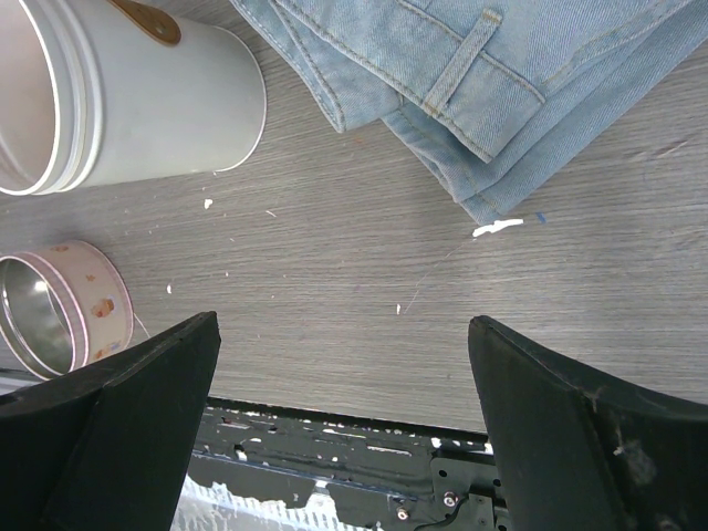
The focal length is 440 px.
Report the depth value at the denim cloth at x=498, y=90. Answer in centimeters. 22.0 cm.
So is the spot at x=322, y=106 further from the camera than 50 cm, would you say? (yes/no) No.
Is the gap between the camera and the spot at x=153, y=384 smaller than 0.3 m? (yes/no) Yes.
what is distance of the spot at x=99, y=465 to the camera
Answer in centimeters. 7.9 cm.
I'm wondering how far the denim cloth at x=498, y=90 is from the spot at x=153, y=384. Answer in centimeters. 20.8 cm.
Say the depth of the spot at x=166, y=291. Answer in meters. 0.424 m.
